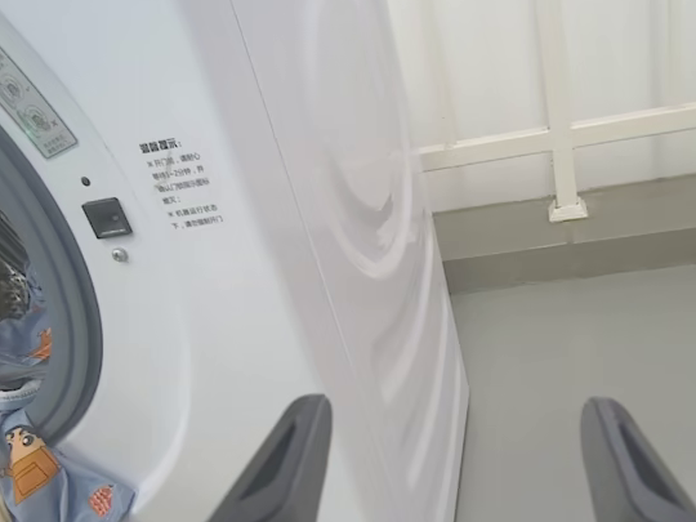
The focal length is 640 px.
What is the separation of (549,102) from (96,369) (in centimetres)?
97.8

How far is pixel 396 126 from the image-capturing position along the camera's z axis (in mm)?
671

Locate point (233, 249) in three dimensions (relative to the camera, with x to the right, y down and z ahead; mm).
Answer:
(-60, -5, 356)

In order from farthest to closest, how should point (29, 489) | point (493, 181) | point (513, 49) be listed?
point (493, 181)
point (513, 49)
point (29, 489)

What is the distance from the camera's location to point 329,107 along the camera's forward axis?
0.47 m

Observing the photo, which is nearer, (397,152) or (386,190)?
(386,190)

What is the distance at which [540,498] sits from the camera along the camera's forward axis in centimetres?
69.3

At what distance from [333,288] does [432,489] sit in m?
0.29

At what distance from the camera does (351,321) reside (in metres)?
0.45

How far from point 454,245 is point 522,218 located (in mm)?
162

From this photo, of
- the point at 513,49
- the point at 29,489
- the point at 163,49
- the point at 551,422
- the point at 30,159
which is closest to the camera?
the point at 163,49

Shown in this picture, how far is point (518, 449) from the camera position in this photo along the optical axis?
0.78m

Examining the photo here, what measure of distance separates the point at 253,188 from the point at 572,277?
36.94 inches

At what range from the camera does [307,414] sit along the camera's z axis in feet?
0.33

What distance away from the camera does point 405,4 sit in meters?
1.20

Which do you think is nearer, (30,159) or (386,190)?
(30,159)

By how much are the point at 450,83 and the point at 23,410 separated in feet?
3.23

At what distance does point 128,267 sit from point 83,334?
6.6cm

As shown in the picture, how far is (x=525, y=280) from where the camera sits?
118.6cm

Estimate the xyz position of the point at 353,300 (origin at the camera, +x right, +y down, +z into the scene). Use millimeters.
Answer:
(4, 28, 462)

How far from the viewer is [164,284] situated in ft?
1.27

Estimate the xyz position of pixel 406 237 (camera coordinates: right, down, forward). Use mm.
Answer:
(58, -23, 642)

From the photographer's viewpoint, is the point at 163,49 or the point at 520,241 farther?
the point at 520,241
